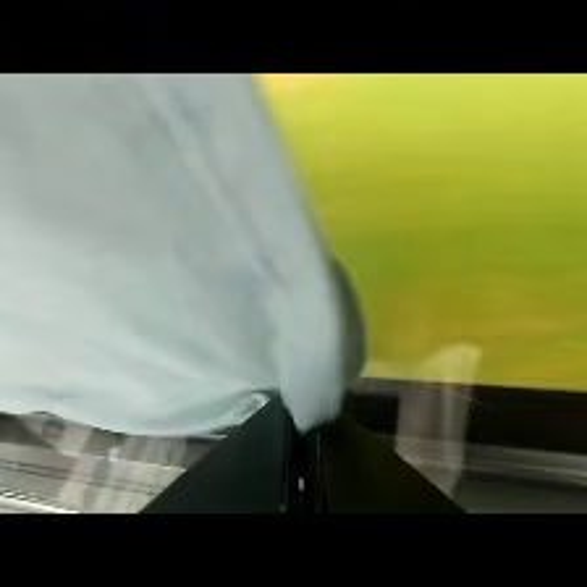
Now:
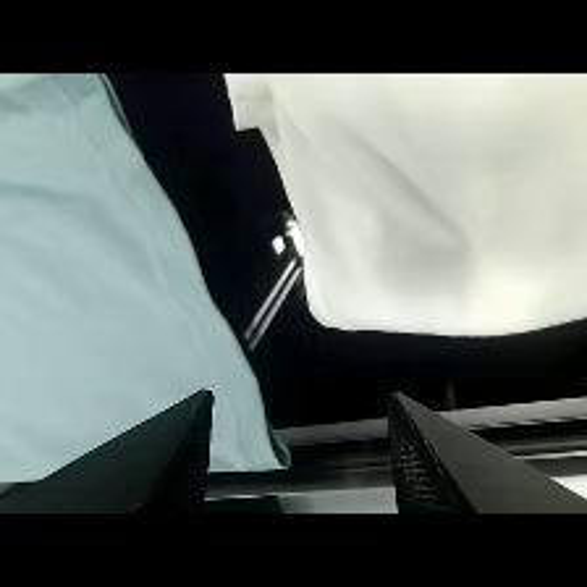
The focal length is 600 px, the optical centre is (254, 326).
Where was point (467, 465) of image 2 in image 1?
on the gripper
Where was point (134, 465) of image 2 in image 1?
on the gripper
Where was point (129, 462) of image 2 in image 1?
on the gripper
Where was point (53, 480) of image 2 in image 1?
on the gripper
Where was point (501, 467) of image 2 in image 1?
on the gripper
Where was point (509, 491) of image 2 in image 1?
on the gripper
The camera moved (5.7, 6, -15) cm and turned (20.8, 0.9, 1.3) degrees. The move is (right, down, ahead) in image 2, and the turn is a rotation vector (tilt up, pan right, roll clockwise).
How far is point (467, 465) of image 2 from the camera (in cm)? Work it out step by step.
Match in image 1: it moves with the camera, so can't triangulate
Depth by eye ~ 12.7 cm
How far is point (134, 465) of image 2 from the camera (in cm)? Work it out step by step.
Match in image 1: it moves with the camera, so can't triangulate
Depth by eye ~ 12.3 cm
